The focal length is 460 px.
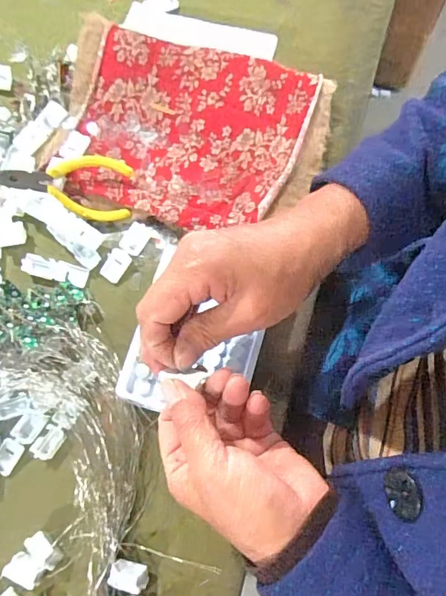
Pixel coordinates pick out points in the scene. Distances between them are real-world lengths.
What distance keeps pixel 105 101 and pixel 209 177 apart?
118mm

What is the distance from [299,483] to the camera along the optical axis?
249 millimetres

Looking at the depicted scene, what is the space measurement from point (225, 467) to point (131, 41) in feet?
1.268

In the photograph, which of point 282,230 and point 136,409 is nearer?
point 282,230

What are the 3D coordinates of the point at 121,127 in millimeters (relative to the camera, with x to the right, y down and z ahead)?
(-91, -151, 438)

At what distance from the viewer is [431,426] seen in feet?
0.869

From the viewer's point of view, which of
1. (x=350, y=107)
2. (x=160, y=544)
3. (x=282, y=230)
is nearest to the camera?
(x=282, y=230)

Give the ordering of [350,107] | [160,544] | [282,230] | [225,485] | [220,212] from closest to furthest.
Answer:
[225,485] < [282,230] < [160,544] < [220,212] < [350,107]

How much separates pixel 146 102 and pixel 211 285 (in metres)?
0.254

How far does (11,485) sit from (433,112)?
40.3cm

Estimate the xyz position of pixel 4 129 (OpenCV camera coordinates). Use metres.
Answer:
(-0.201, -0.151, 0.448)

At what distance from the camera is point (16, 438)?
1.180 ft

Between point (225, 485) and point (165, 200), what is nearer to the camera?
point (225, 485)

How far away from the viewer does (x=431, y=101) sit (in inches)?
11.99

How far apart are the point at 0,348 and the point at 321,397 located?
0.852 ft

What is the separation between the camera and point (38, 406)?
0.366 meters

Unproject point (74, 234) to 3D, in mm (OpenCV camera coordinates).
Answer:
(-129, -53, 411)

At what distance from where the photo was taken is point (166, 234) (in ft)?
1.378

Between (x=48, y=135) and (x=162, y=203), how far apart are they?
5.13 inches

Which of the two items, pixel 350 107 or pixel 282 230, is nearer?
pixel 282 230

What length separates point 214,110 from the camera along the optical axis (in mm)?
431

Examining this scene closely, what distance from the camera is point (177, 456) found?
0.890 feet

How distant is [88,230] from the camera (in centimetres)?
41.1
